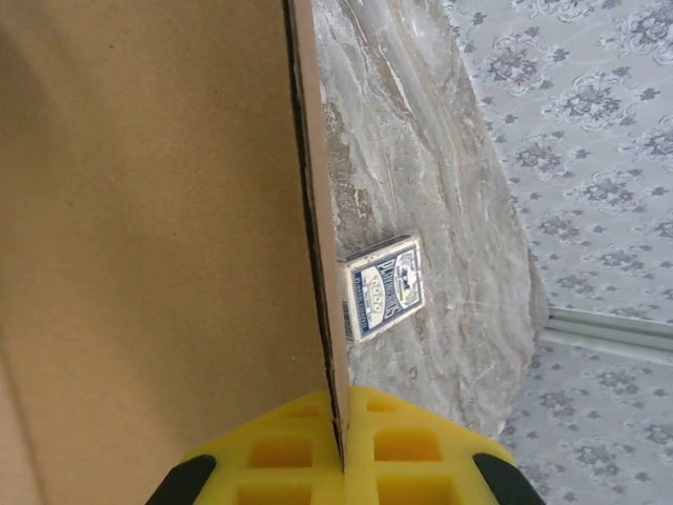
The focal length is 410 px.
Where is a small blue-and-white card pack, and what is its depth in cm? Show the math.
Pixel: (382, 283)
Opposite edges: (377, 245), (387, 328)
Apparent span = sqrt((387 - 377)**2 + (328 - 245)**2) = 84 px
True span ~ 6.8 cm
Depth = focal length * true span / apparent span = 410 * 6.8 / 84 = 33.2 cm
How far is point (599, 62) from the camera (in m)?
0.378
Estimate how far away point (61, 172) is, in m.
0.144
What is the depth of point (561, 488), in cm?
52.3
